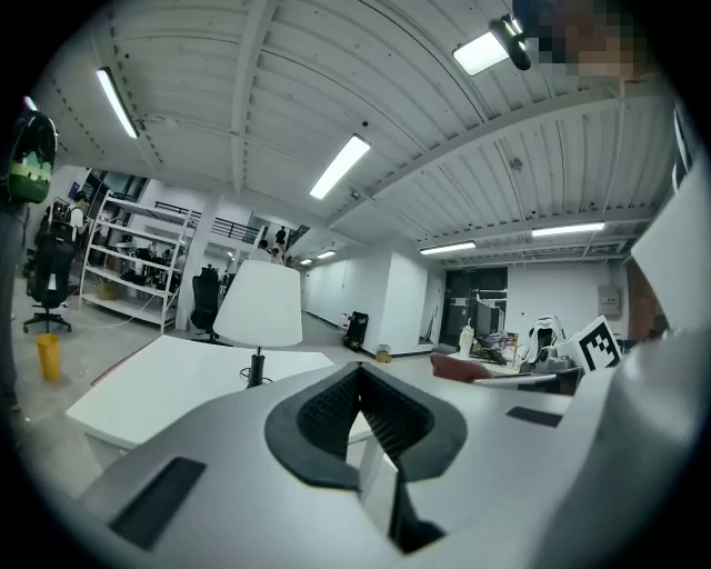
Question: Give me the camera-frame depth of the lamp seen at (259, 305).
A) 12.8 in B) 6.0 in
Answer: A

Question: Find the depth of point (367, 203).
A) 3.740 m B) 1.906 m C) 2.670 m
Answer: C

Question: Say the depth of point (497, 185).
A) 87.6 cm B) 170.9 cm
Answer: B

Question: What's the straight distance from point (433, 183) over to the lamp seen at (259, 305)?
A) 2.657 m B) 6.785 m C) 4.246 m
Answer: A

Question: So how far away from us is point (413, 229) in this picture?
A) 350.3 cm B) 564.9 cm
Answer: A

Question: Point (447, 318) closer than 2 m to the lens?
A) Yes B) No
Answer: B

